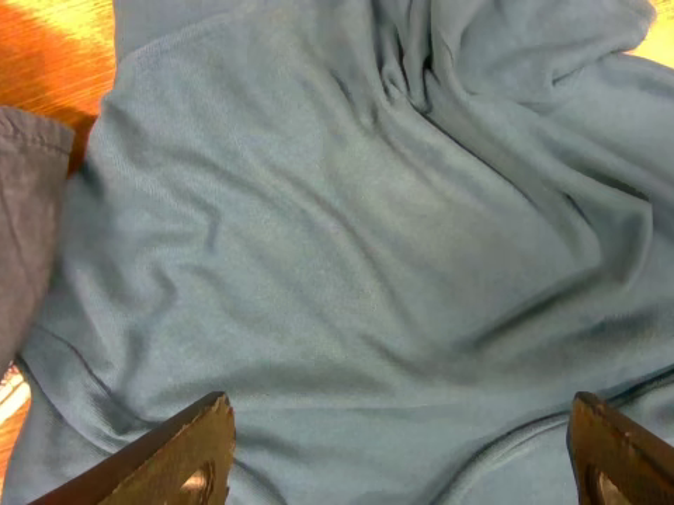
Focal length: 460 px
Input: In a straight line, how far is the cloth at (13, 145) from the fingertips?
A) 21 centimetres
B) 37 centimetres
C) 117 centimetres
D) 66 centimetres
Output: A
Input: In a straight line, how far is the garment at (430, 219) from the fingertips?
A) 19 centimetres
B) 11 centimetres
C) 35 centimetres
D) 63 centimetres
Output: A
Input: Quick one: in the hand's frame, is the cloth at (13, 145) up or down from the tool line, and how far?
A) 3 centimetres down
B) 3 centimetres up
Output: B
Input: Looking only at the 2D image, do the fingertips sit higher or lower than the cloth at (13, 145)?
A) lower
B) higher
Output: A
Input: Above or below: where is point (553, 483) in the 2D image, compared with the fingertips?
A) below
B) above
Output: A
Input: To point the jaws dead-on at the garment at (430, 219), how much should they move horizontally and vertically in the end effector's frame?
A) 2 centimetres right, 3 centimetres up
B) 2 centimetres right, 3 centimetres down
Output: B
